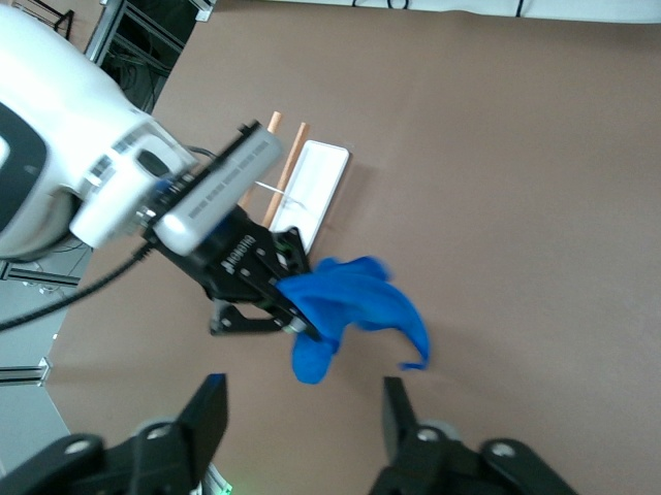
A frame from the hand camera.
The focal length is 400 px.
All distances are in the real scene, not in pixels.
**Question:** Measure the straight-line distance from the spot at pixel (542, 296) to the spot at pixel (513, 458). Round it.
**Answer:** approx 48 cm

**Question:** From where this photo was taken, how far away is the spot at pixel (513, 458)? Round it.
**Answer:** About 10 cm from the camera.

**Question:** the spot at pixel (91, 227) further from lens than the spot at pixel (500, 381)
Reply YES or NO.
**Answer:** NO

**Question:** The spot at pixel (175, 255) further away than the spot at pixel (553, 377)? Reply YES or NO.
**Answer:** NO

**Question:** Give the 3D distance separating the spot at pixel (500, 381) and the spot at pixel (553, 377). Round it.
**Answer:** Estimated: 6 cm.

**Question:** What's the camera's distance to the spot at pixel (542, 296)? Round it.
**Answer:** Somewhere near 52 cm.

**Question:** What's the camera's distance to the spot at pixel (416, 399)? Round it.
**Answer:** About 58 cm from the camera.

